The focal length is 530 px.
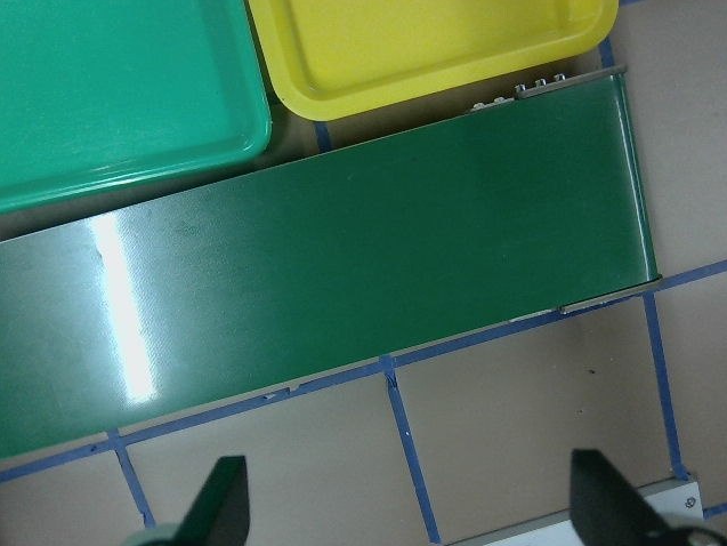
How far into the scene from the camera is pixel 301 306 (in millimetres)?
379

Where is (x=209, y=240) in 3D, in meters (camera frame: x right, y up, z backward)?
(-0.107, 0.023, -0.369)

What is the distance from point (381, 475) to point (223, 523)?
0.38 m

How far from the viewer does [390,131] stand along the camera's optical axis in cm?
42.5

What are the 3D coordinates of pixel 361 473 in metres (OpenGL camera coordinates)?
(-0.002, -0.181, -0.479)

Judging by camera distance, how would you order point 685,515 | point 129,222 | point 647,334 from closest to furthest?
point 129,222 → point 647,334 → point 685,515

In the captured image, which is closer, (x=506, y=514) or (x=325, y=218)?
(x=325, y=218)

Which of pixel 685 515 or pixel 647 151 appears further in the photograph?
pixel 685 515

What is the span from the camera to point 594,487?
0.428 ft

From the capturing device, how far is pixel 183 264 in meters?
0.37

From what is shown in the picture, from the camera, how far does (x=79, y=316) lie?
0.37m

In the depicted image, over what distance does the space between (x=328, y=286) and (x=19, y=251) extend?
8.36 inches

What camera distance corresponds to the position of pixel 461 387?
0.47 m

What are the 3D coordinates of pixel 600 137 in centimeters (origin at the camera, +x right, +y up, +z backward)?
(16.6, 9.5, -36.6)

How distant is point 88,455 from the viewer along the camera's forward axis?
464 mm

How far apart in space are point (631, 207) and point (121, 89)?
39.1 centimetres

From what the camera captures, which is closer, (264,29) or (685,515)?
(264,29)

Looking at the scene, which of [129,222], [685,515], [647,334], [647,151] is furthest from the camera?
[685,515]

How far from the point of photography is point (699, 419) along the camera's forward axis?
486 mm

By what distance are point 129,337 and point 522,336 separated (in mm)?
317

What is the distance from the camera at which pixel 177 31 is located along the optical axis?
1.310ft

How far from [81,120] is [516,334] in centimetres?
39.5

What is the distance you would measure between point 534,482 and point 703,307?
0.22 metres
